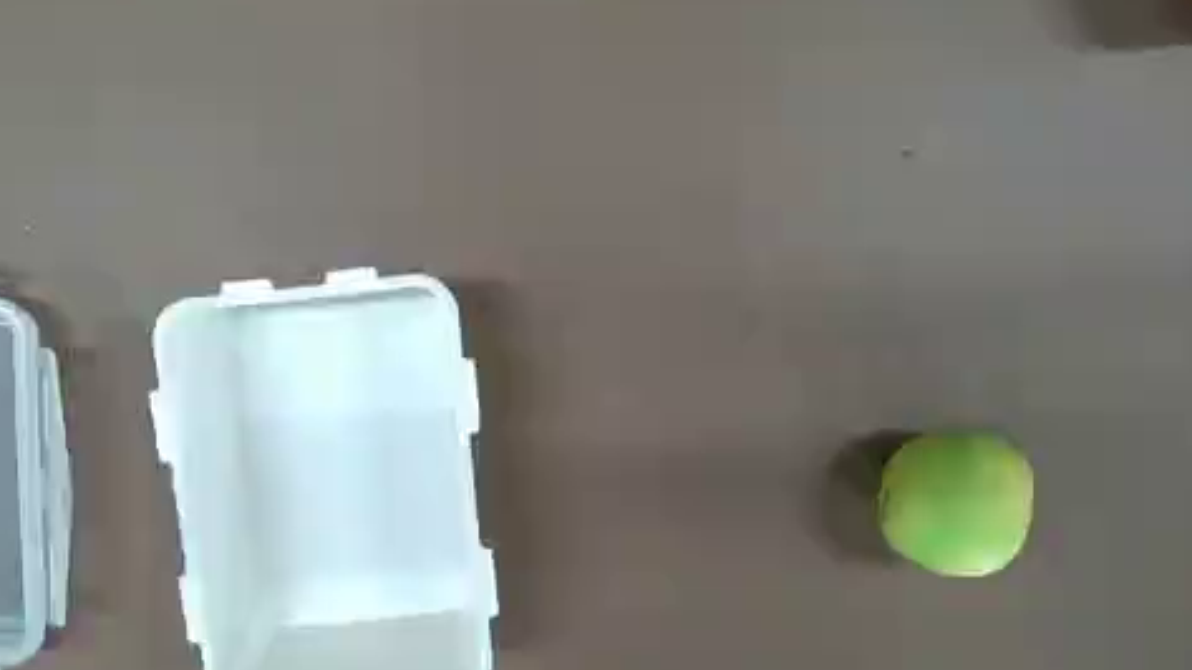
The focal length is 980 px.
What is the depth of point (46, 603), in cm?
58.0
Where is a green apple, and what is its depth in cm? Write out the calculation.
Position in the image: (958, 489)
Edge pixels: (955, 434), (955, 575)
Span in pixels = 575 - 434 = 141 px
Real span ~ 7.8 cm
Depth = focal length * real span / span in pixels = 980 * 7.8 / 141 = 54.2 cm
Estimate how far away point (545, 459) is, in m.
0.590
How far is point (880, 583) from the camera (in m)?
0.601
